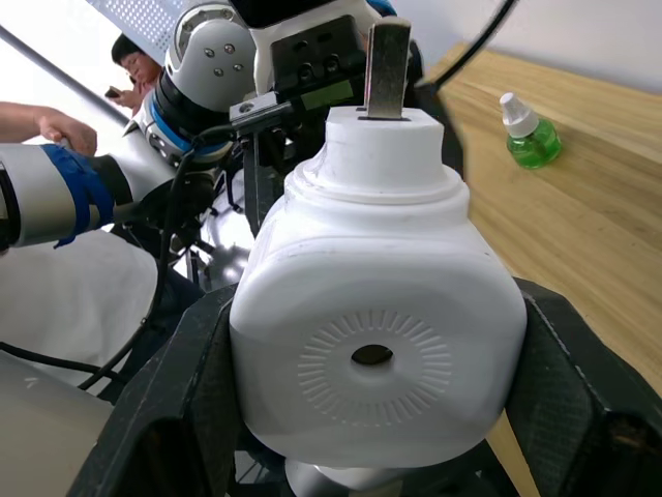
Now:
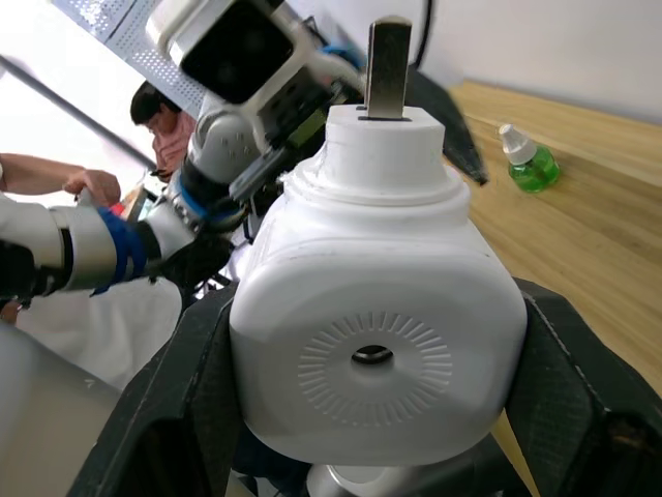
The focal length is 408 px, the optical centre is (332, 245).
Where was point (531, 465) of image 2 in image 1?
on the gripper
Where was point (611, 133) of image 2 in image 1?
[619, 106]
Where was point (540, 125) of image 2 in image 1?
[542, 96]
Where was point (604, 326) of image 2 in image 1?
[601, 315]
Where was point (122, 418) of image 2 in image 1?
on the gripper
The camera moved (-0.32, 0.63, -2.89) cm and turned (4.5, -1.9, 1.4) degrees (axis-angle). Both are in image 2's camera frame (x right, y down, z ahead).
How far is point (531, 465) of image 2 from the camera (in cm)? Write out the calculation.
Match in image 1: it moves with the camera, so can't triangulate
Estimated depth ≈ 7.6 cm
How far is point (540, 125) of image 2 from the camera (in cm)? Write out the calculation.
Match in image 1: (542, 96)
Lens distortion: small
Without the rotation = (542, 96) rotated by (-4.5, 1.9, -1.4) degrees = (550, 124)
Shift in x = 550 - 540 = 10 px
Pixels from centre = 550 - 332 = 218 px
Depth = (focal length × move right - pixels from centre × move ahead) / shift = (408 × (-0.32) - 218 × (-2.89)) / 10 = (-130.56 - (-630.02)) / 10 = 499.46 / 10 = 49.9 cm
